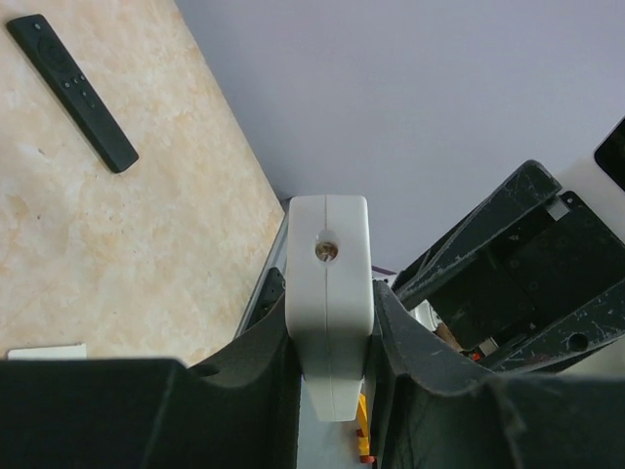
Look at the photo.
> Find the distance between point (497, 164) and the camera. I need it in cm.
74.9
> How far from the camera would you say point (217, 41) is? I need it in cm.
71.4
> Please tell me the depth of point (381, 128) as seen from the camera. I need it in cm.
75.2
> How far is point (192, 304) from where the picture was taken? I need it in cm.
50.3
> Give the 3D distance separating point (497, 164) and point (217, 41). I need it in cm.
53.5
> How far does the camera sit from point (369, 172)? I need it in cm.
80.6
